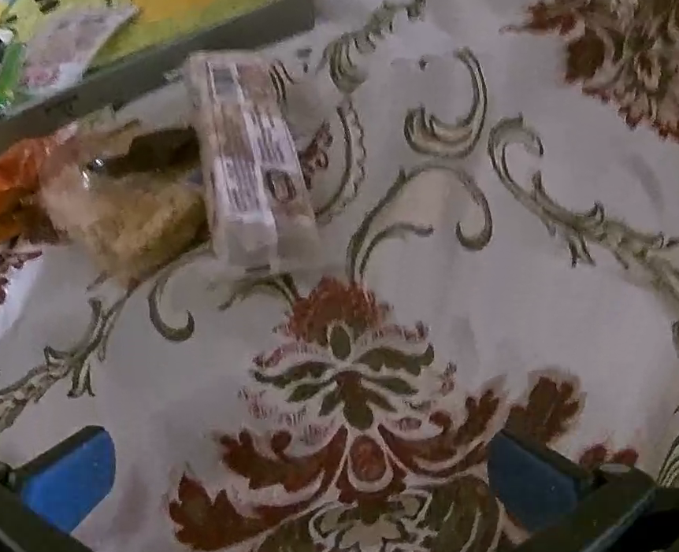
<question>Which sits further from the lens, pixel [443, 314] or pixel [428, 549]?
[A] pixel [428, 549]
[B] pixel [443, 314]</question>
<answer>[B] pixel [443, 314]</answer>
<question>Ranking pixel [159, 96] and pixel [622, 423] by distance from the camera, which comes out farther?
[A] pixel [159, 96]
[B] pixel [622, 423]</question>
<answer>[A] pixel [159, 96]</answer>
<question>What depth would a depth sensor at the camera report for pixel [336, 174]?
[A] 267 mm
[B] 165 mm</question>
<answer>[A] 267 mm</answer>
<question>More than 660 mm between the camera and pixel [337, 76]?
[A] No
[B] Yes</question>
<answer>[A] No</answer>
<question>Camera-to-pixel [242, 111] range?
[A] 261 mm
[B] 391 mm
[C] 174 mm</question>
<answer>[A] 261 mm</answer>
